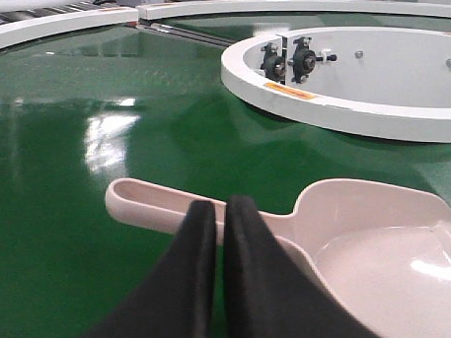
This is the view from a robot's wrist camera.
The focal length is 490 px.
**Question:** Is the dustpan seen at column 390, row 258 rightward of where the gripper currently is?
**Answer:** yes

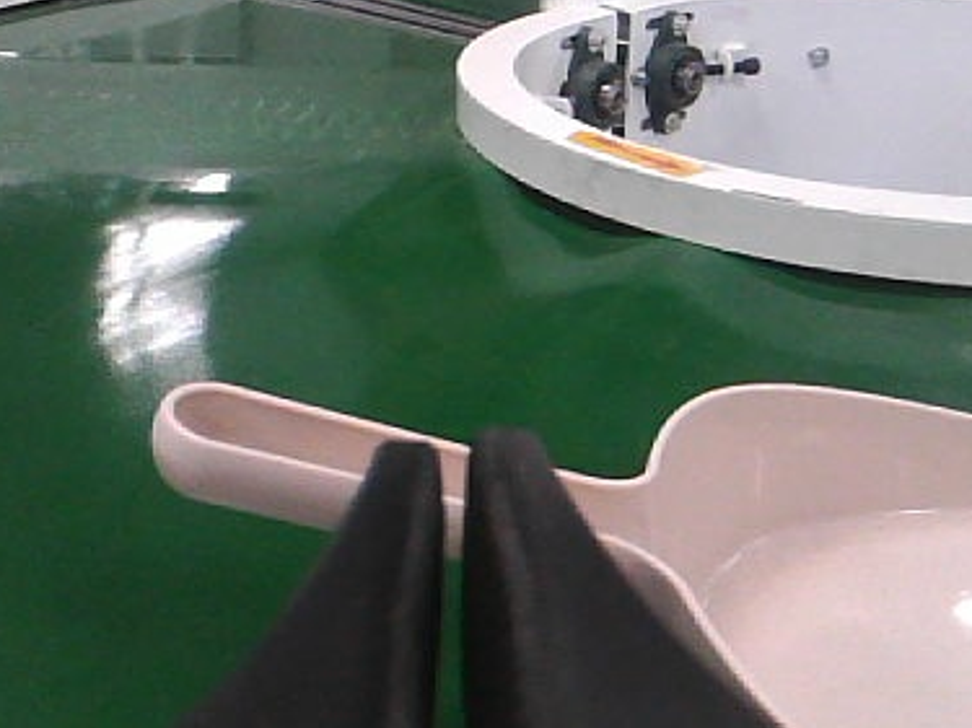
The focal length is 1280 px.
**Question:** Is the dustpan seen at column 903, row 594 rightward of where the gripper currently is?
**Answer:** yes

